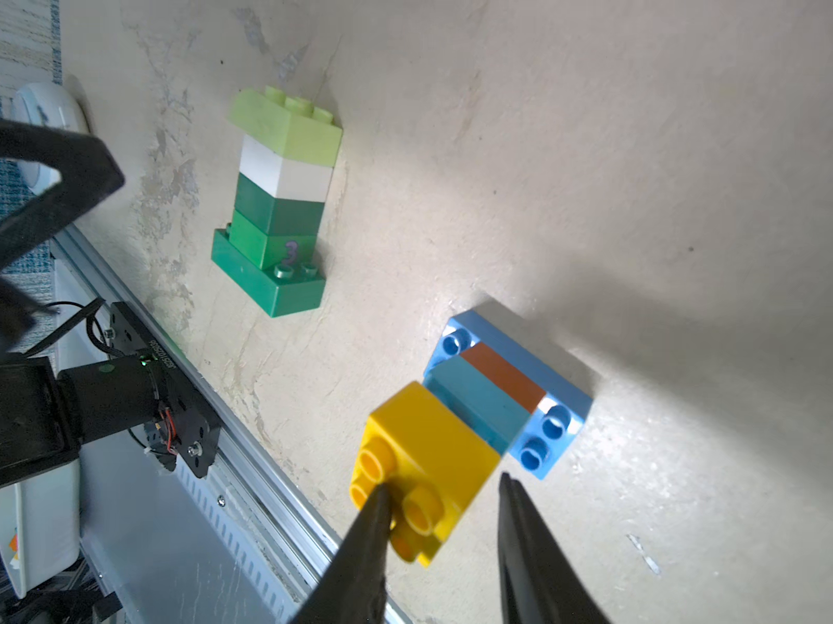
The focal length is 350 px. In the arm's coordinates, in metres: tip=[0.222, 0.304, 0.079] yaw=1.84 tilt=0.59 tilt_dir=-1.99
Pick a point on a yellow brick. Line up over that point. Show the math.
Yellow brick: at (423, 451)
Going straight down, the gripper lands at: (449, 509)
Gap right in the image: about -0.002 m
Gap up in the image: about 0.019 m
Image right, in the arm's axes = (cos(yaw), sin(yaw)) = (cos(1.84), sin(1.84)) = (-0.266, 0.964)
Image up, in the arm's axes = (-sin(yaw), cos(yaw)) = (-0.964, -0.266)
Move = gap right * image right + gap up * image up = -0.002 * (-0.266, 0.964) + 0.019 * (-0.964, -0.266) = (-0.018, -0.007) m
Goal = tip + move = (0.222, 0.304) + (-0.018, -0.007) = (0.204, 0.297) m
Distance to move = sqrt((-0.018)^2 + (-0.007)^2) = 0.019 m
Lined up to begin with (within 0.02 m)? 0.019 < 0.02, so yes
